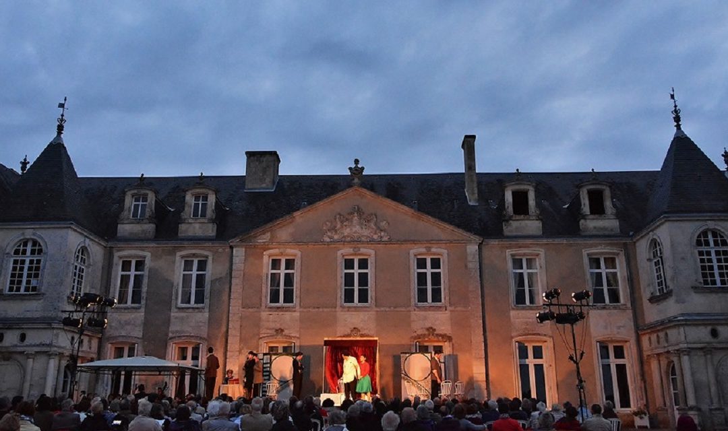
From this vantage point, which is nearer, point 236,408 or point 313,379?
point 236,408

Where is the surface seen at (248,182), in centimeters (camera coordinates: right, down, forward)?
(-440, -127, 2495)

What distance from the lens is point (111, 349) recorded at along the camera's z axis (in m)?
21.0

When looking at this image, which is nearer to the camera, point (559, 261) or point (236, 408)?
point (236, 408)

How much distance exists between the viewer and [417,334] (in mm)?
20391

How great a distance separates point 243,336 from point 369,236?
5.12 metres

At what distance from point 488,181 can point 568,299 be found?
5.82 metres

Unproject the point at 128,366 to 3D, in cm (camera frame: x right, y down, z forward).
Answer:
(-557, 358, 1551)

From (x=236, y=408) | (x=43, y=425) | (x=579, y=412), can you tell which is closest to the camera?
(x=43, y=425)

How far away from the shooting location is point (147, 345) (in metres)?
20.8

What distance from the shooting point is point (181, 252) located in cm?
2169

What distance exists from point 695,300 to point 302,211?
12.0 m

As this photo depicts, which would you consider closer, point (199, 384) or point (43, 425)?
point (43, 425)

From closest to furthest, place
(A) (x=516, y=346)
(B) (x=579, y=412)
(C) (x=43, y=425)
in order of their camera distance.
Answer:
(C) (x=43, y=425) < (B) (x=579, y=412) < (A) (x=516, y=346)

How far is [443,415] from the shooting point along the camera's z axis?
462 inches

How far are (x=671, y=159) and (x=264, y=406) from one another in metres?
15.5

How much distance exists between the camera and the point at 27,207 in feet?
66.4

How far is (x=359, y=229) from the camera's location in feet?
70.6

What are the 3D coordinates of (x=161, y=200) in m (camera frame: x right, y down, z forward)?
(-7.46, -0.56, 24.17)

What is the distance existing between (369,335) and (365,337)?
6.1 inches

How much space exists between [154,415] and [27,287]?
1139cm

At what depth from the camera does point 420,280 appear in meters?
21.1

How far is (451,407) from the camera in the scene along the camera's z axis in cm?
1245
